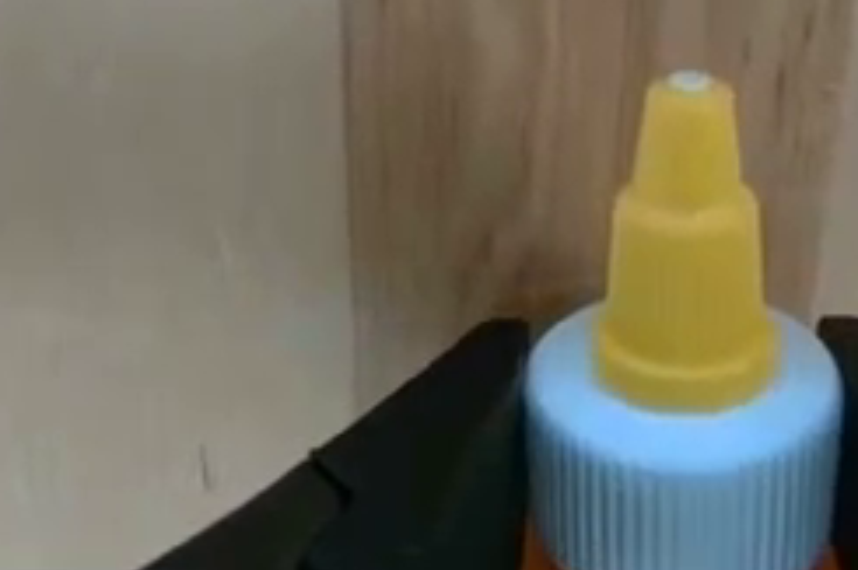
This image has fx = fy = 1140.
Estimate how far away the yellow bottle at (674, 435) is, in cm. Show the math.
Actual size ≈ 2.4 cm
Endpoints: (530, 435), (835, 435)
Size in the image = 835 − 530 = 305 px
Distance = focal length × actual size / size in the image = 1140 × 2.4 / 305 = 9.0 cm
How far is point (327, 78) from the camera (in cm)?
9.9
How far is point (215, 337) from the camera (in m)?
0.108
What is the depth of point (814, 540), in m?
0.092
